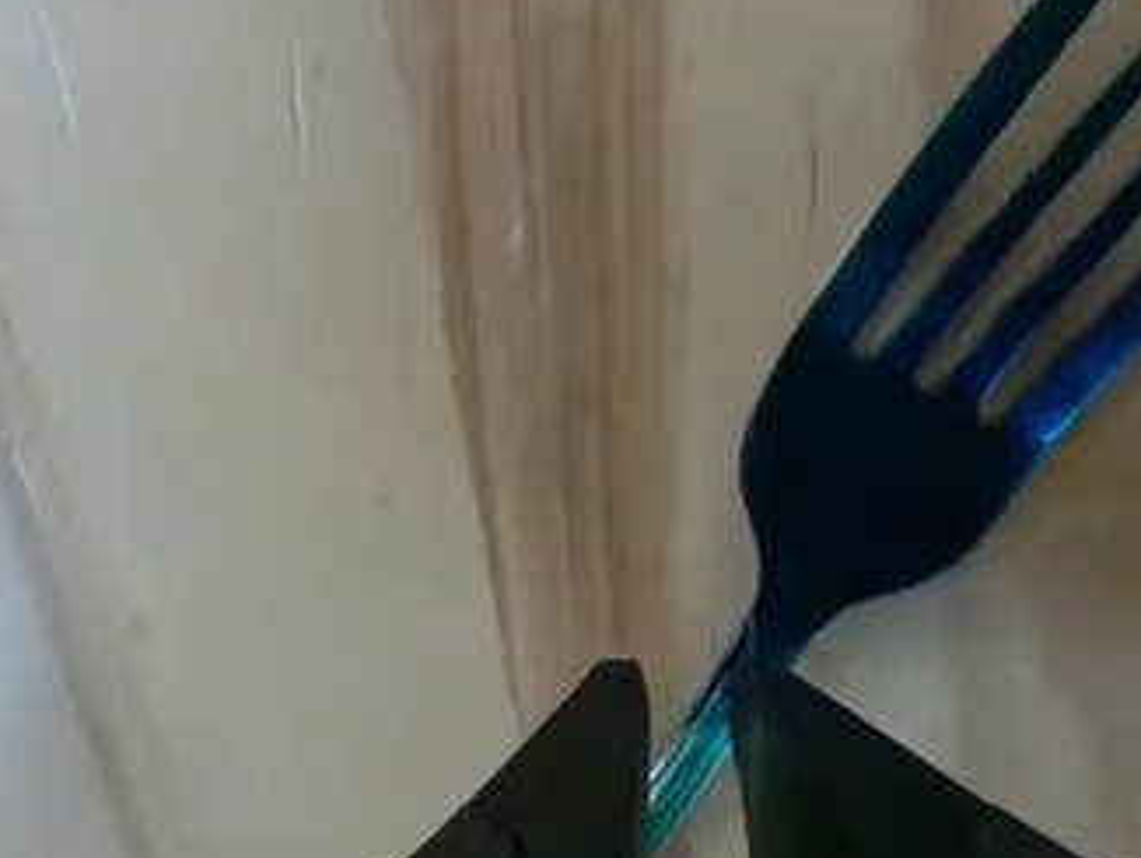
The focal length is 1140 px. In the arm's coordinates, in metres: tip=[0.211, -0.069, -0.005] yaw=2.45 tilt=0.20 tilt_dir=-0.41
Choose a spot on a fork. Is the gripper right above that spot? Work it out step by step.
Fork: at (890, 450)
Spot straight below the gripper: (707, 666)
Gap right in the image ≈ 0.016 m
Gap up in the image ≈ 0.025 m
Image right, in the arm's axes = (cos(yaw), sin(yaw)) = (cos(2.45), sin(2.45)) = (-0.770, 0.638)
Image up, in the arm's axes = (-sin(yaw), cos(yaw)) = (-0.638, -0.770)
Move = gap right × image right + gap up × image up = 0.016 × (-0.770, 0.638) + 0.025 × (-0.638, -0.770) = (-0.028, -0.009) m
Target = tip + move = (0.211, -0.069) + (-0.028, -0.009) = (0.183, -0.078) m
Distance to move = √((-0.028)² + (-0.009)²) = 0.029 m
Lined up (within 0.02 m)? 0.029 ≥ 0.02, so no
